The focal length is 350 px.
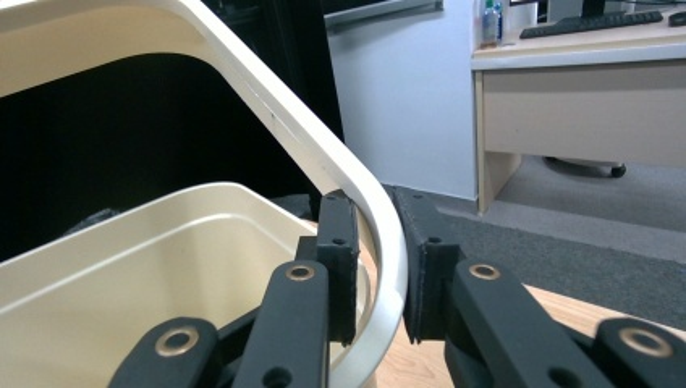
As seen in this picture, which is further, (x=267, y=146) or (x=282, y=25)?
(x=267, y=146)

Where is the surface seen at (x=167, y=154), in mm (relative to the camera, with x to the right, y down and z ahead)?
(-687, -156, 1380)

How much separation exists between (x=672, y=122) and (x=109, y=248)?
1.47 m

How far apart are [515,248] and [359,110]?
3.214 ft

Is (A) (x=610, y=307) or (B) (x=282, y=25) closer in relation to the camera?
(A) (x=610, y=307)

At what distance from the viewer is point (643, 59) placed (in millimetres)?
1034

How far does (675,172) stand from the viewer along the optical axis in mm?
1610

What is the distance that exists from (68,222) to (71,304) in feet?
4.12

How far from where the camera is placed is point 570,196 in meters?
1.62

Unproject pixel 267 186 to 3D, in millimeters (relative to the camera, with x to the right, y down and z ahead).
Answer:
(-375, -36, 1782)

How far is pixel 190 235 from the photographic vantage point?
22.9cm

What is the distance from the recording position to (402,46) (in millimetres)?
1496

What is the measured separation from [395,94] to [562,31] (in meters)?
0.69

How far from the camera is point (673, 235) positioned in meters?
1.29

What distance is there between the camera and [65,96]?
1099 mm

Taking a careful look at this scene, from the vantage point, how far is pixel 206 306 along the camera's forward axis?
246mm

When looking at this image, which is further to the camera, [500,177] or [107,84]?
[500,177]
